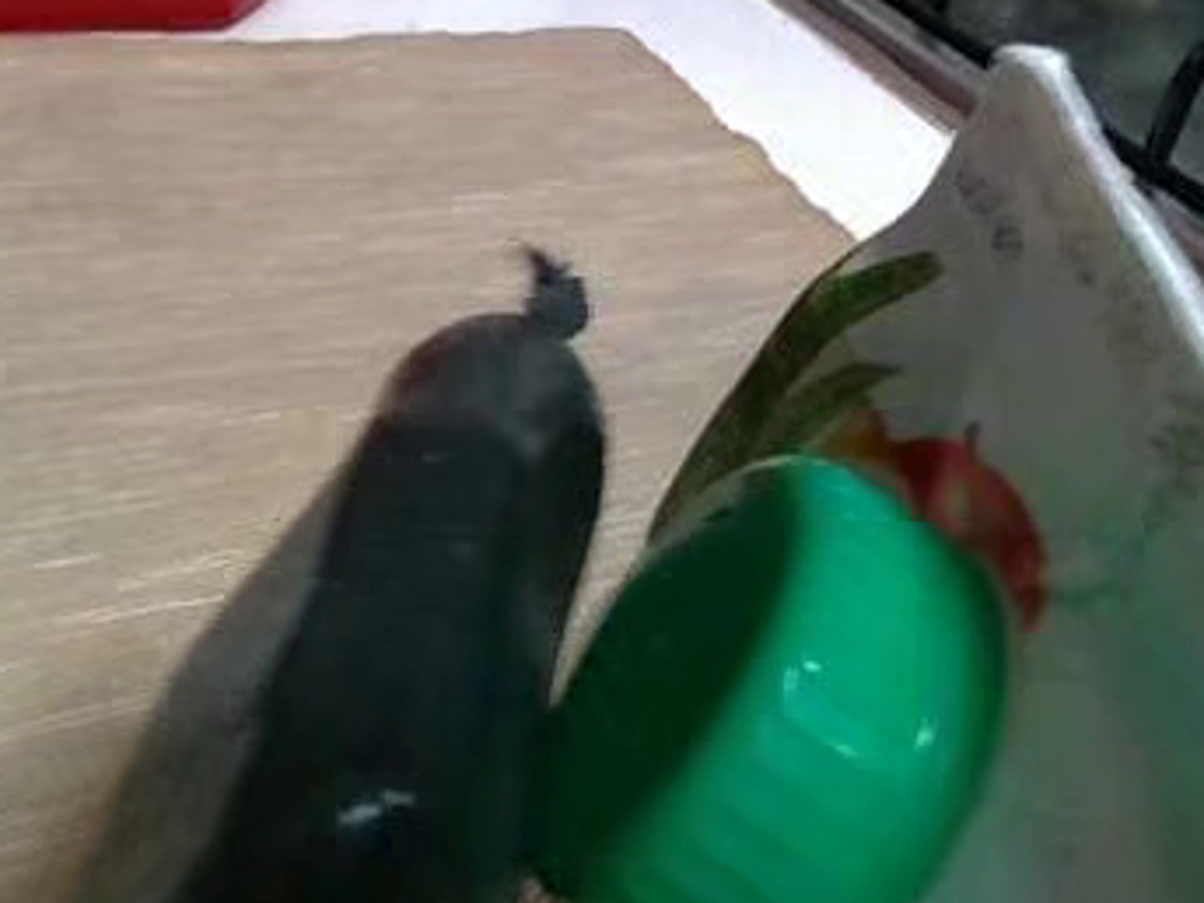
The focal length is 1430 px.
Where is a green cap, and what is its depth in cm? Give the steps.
Position in the image: (778, 715)
Endpoints: (610, 617), (944, 854)
Apparent size = √((944 - 610)² + (854 - 617)²) = 410 px
Actual size ≈ 2.1 cm
Distance = focal length × actual size / apparent size = 1430 × 2.1 / 410 = 7.3 cm
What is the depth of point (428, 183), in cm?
30.6
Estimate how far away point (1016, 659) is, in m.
0.07
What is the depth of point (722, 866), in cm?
6.8
